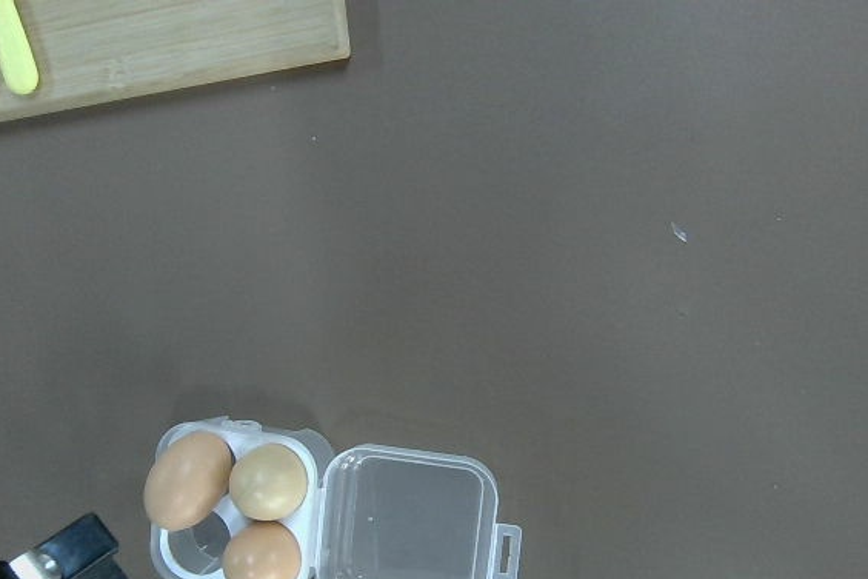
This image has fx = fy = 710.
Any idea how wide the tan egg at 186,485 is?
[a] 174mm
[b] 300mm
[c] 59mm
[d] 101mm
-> [c] 59mm
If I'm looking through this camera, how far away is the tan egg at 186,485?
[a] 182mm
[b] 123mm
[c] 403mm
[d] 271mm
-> [c] 403mm
